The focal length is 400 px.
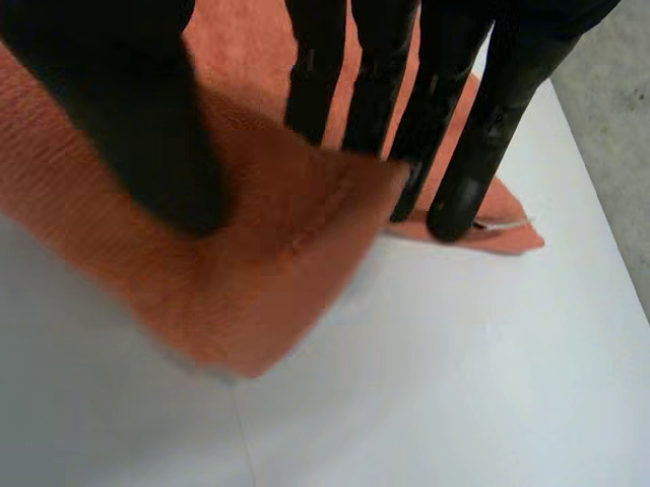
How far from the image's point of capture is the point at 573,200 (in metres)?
0.467

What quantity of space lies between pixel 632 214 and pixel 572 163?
0.095 metres

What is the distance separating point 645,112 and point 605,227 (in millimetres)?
140

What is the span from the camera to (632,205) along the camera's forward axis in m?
0.487

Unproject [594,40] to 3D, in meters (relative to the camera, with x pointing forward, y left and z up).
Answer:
(0.490, -0.338, 0.248)

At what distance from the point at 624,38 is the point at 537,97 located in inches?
4.37

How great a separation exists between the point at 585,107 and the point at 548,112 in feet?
0.174

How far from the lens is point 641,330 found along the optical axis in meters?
0.473

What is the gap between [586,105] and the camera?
50.6 cm

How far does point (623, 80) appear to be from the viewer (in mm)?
475

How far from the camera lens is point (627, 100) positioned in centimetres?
47.6

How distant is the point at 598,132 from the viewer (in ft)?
1.644

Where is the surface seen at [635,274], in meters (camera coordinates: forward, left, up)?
(0.495, -0.392, -0.043)

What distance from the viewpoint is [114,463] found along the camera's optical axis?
0.431 ft

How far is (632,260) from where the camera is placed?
0.495 meters

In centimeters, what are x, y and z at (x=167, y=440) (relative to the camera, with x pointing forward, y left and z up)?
(14.2, 5.5, -7.2)
